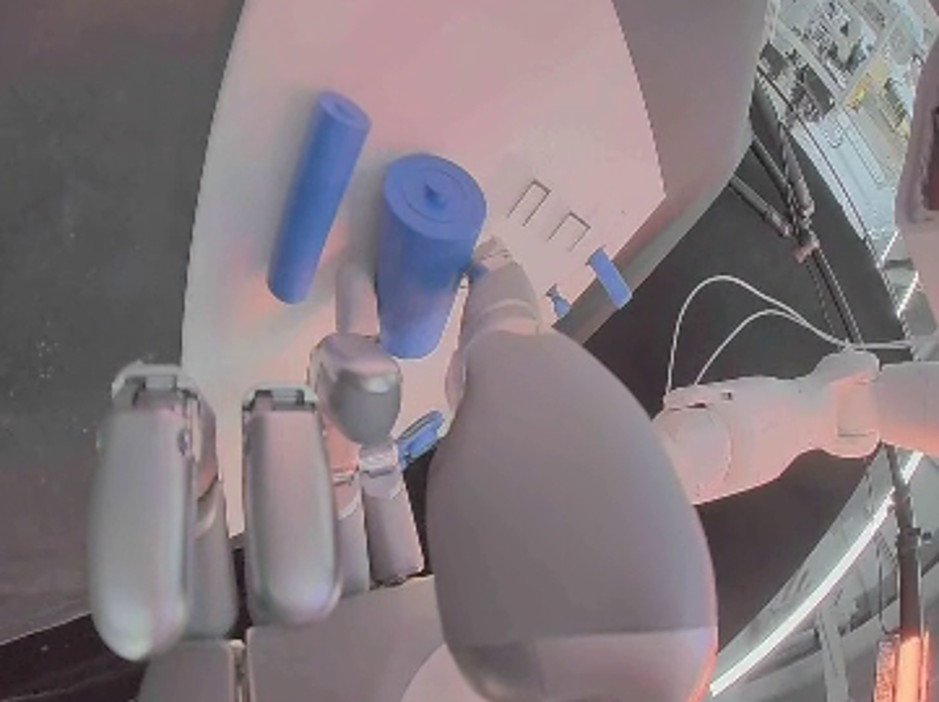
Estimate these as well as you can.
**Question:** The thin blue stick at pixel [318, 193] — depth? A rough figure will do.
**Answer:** Looks like 8 cm.

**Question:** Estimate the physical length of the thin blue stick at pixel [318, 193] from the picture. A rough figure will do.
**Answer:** Around 5 cm, longest side.

